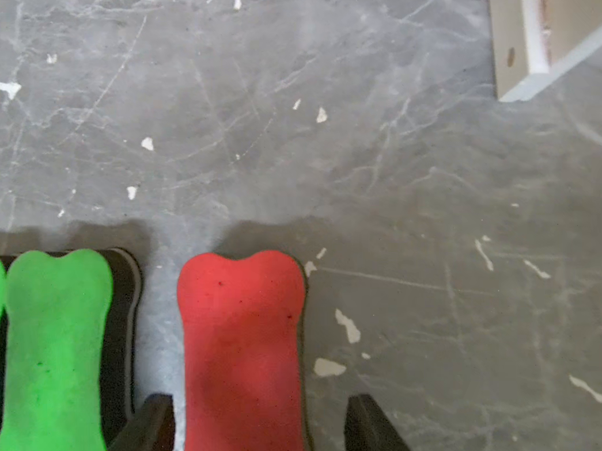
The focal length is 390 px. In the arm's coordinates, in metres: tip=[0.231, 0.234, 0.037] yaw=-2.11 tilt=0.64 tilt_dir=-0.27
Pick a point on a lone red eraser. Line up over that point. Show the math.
Lone red eraser: at (243, 385)
Spot straight below the gripper: (263, 397)
Error right in the image ≈ -0.005 m
Error up in the image ≈ 0.003 m
Image right, in the arm's axes = (cos(yaw), sin(yaw)) = (cos(-2.11), sin(-2.11)) = (-0.513, -0.858)
Image up, in the arm's axes = (-sin(yaw), cos(yaw)) = (0.858, -0.513)
Move = error right × image right + error up × image up = -0.005 × (-0.513, -0.858) + 0.003 × (0.858, -0.513) = (0.005, 0.003) m
Goal = tip + move = (0.231, 0.234) + (0.005, 0.003) = (0.236, 0.237) m
Distance to move = √(0.005² + 0.003²) = 0.006 m
Lined up before moving (within 0.02 m)? 0.006 < 0.02, so yes
